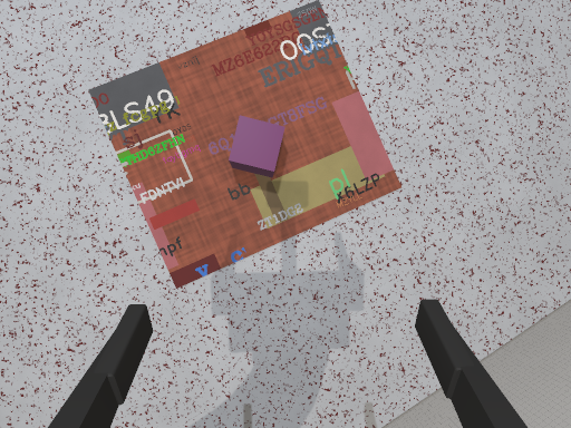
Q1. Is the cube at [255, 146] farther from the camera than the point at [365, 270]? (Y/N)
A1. N

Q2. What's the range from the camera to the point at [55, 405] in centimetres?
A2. 41.4

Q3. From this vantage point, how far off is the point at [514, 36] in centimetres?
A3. 47.2

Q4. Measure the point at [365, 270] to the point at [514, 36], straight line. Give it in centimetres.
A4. 37.3

